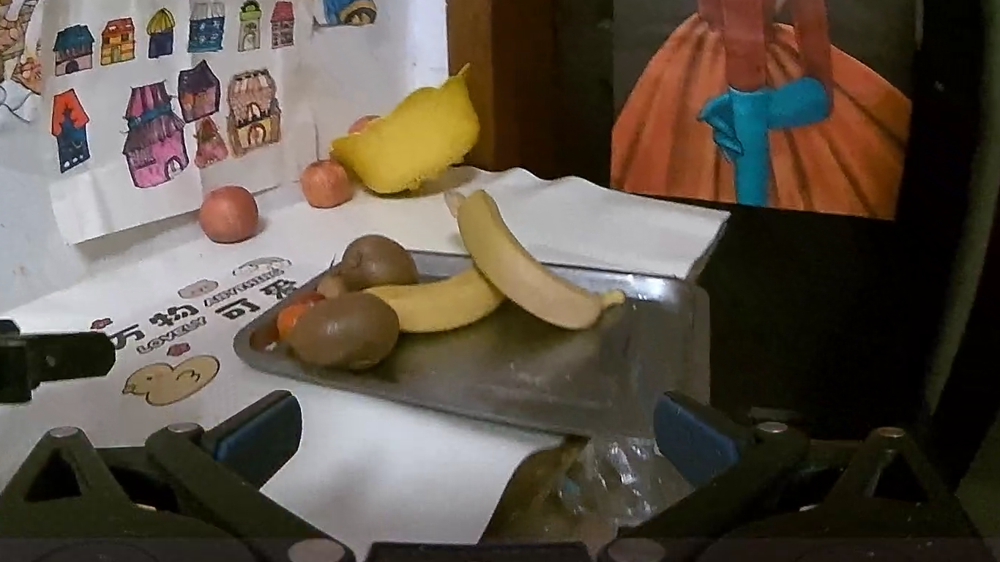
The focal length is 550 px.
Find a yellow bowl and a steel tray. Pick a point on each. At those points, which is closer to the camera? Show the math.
Yellow bowl: pixel (408, 142), depth ≈ 63.1 cm
Steel tray: pixel (545, 368), depth ≈ 33.1 cm
Compare the depths: 33.1 < 63.1
Closer: steel tray
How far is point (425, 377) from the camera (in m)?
0.324
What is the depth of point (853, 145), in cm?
82.4
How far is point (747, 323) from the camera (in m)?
1.026
